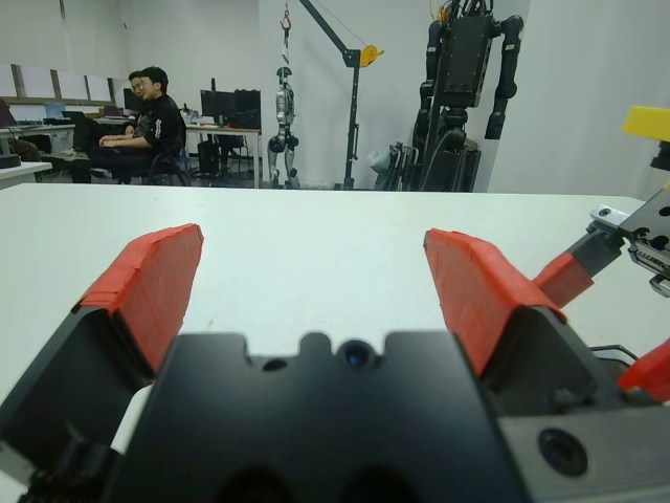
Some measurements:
depth reading for the surface at (554, 89) (m): 2.46
the surface at (61, 268) camera range (m): 0.33
farther from viewpoint the surface at (308, 170) vs the surface at (498, 187): surface at (308, 170)
measured distance the surface at (554, 89) to the surface at (308, 170) (m): 2.24
